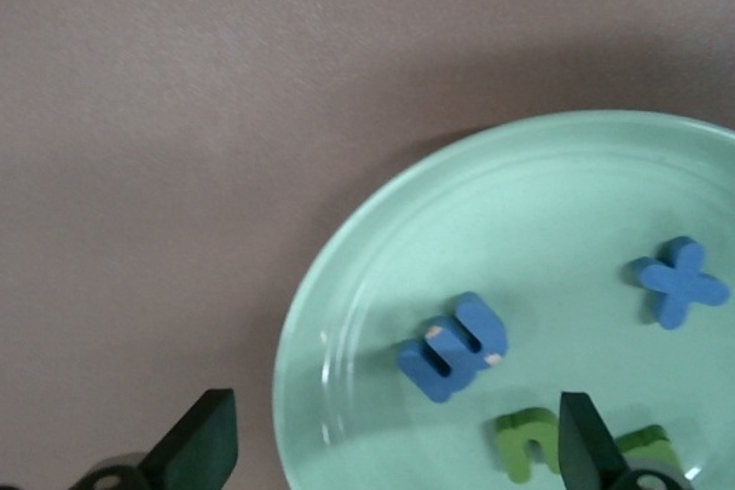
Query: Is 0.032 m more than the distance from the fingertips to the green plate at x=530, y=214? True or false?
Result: false
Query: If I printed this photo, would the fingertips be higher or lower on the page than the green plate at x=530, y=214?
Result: lower
